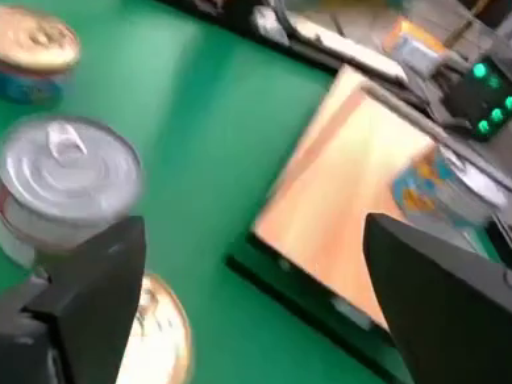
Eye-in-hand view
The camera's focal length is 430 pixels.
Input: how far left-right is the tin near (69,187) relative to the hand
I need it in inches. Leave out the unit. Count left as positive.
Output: 3.7
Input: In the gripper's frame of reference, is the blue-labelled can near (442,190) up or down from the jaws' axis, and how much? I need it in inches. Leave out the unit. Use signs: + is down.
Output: 4.0
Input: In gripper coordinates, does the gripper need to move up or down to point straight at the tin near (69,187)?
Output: down
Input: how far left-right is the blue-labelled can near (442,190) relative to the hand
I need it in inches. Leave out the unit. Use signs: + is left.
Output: -7.7
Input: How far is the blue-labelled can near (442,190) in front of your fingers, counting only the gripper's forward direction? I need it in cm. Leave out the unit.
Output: 25.2
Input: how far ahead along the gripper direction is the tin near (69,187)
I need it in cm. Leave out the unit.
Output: 13.2
